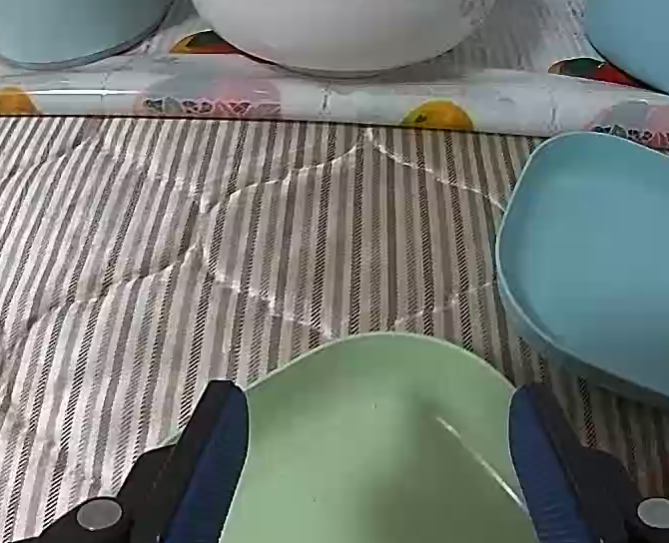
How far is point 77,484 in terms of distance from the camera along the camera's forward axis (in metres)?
0.207

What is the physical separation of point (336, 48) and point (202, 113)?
8.1 cm

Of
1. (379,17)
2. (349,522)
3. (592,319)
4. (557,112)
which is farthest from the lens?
(557,112)

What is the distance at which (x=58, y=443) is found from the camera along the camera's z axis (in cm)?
21.6

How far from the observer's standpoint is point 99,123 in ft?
1.071

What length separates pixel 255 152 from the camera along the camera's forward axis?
313 millimetres

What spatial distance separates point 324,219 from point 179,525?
0.711 ft

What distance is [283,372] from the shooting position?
19.5 cm

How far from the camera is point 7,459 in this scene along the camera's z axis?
0.209m

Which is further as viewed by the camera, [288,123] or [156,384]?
[288,123]

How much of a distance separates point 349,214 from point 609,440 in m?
0.155

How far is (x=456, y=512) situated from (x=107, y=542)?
14.9 cm

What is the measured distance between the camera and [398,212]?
0.954 feet

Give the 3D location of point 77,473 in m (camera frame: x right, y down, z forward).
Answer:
(-0.098, 0.077, 0.210)

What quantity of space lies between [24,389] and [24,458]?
3.1 centimetres

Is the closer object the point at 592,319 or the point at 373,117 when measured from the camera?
the point at 592,319

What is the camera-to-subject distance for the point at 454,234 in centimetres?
28.4

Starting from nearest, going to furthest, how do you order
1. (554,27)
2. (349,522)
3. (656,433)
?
(349,522), (656,433), (554,27)

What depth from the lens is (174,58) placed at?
1.128ft

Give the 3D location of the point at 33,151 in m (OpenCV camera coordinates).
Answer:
(-0.170, -0.065, 0.311)

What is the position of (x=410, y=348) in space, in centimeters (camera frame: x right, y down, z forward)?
(2.5, 2.6, 20.2)

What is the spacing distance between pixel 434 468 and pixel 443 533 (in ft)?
0.076

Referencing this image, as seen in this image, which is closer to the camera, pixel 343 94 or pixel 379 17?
pixel 379 17
